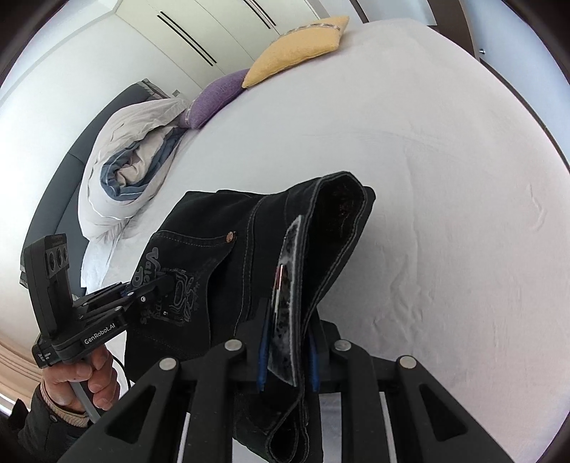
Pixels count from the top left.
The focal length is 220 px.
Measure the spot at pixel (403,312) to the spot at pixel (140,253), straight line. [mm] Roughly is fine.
634 mm.

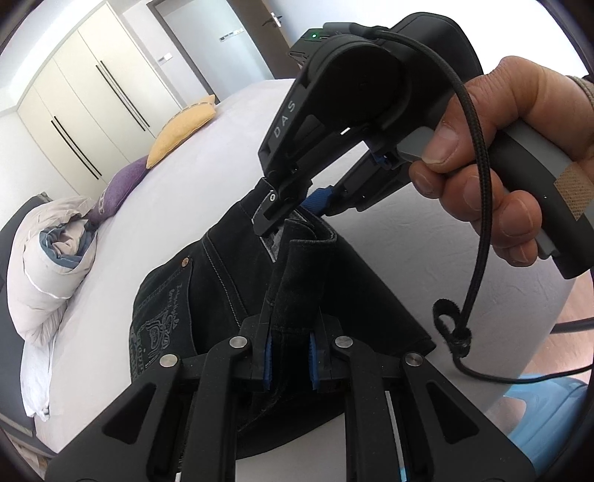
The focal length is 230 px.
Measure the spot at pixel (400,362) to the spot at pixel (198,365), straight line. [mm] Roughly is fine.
75 mm.

